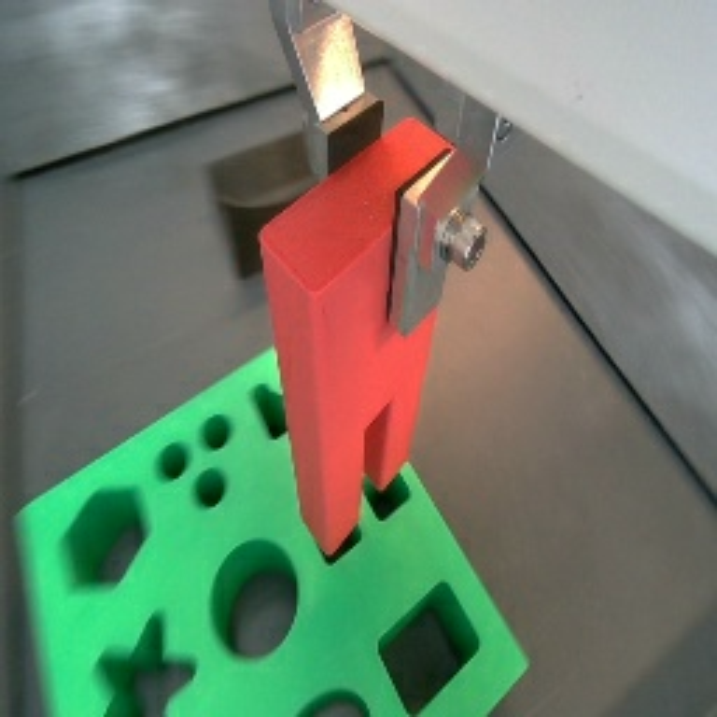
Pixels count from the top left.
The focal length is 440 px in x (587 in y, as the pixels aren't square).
Is the camera closer to the surface at (82, 606) than to the surface at (292, 141)? Answer yes or no.
Answer:
Yes
Could you estimate how far the surface at (289, 513) is from the camera?
Answer:
285 mm
Say whether the surface at (441, 463) is located less than 200 mm from the camera that shot this. Answer yes or no.
Answer:
No
i need the depth for the surface at (121, 687)
Answer:
260 mm
Could you estimate how far the surface at (653, 379) is from the camera?
Answer:
375 mm
Give an estimate of the distance between the surface at (82, 606) and the surface at (292, 141).
Answer:
390 mm
So how far away from us is the surface at (457, 247) in this picture?
Answer:
111 mm
